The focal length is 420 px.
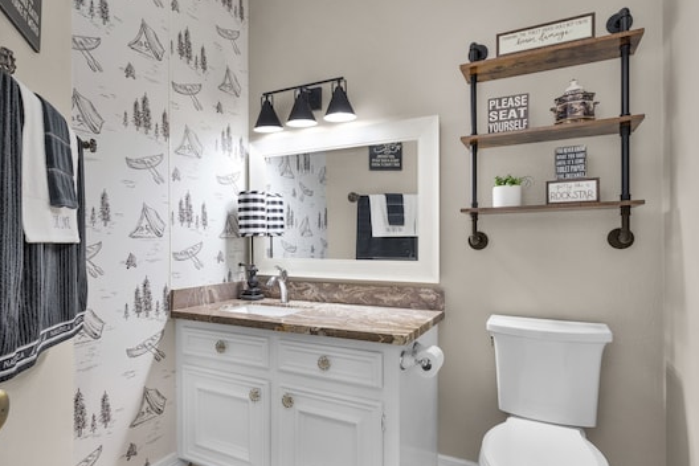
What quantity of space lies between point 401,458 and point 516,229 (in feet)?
3.74

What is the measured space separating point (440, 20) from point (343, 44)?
55cm

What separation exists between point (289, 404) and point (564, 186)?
1513 mm

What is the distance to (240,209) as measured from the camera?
247 centimetres

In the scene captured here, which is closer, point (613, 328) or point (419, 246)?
point (613, 328)

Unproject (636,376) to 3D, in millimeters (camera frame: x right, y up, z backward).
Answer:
(1211, -612, -1850)

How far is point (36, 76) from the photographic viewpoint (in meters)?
1.15

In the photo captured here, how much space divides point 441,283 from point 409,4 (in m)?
1.48

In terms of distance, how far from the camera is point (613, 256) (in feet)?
6.17

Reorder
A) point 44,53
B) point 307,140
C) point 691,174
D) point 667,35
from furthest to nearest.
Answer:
point 307,140
point 667,35
point 691,174
point 44,53

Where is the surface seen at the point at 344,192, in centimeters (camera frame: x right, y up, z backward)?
(-3, 23, -244)

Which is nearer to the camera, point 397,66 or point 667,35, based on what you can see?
point 667,35

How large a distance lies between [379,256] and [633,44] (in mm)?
1419

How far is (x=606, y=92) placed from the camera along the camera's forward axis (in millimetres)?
1913

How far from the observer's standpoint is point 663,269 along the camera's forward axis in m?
1.80

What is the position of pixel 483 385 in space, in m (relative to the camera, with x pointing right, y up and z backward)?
(0.65, -0.75, -2.08)

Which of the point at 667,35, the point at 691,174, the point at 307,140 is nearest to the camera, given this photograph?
the point at 691,174

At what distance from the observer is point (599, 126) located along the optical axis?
5.89 ft

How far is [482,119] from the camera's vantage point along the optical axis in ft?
6.96

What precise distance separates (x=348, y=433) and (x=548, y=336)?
91 centimetres

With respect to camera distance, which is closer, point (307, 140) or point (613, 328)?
point (613, 328)

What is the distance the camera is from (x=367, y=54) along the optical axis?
2404 millimetres

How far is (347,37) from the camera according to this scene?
2460 mm
